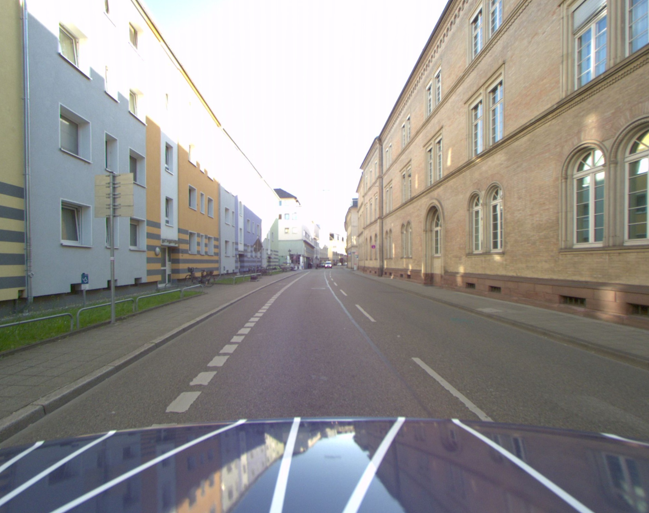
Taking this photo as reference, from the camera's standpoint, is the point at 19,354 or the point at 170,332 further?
the point at 170,332

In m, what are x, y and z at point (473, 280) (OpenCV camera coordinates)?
(6.37, 1.04, 13.97)

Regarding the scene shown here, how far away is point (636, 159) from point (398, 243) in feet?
61.8

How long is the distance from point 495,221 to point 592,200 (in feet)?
15.1

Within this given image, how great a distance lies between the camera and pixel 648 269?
7.12 meters

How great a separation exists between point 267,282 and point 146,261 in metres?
11.0

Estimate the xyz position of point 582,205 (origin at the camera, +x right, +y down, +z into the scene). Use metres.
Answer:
(7.08, -1.39, 9.27)

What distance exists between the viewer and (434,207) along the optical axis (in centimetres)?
1865

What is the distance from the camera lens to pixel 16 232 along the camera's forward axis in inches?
275

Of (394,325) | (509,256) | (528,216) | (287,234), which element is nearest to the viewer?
(394,325)

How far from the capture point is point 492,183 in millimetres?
12762

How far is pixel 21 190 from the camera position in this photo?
705cm

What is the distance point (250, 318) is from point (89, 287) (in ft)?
18.1

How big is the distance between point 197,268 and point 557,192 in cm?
1754

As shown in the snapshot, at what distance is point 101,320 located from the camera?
7.37 m

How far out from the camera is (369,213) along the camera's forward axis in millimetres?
37623

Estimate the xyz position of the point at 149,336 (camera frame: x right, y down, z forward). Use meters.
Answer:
(-3.83, 1.74, 6.34)

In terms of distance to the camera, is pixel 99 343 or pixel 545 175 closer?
pixel 99 343

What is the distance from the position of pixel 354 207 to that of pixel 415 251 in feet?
145

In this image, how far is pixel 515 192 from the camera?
11.3 metres

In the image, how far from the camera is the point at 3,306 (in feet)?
21.5

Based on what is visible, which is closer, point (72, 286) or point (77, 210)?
point (72, 286)

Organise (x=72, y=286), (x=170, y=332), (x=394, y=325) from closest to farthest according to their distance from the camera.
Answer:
(x=170, y=332) → (x=394, y=325) → (x=72, y=286)
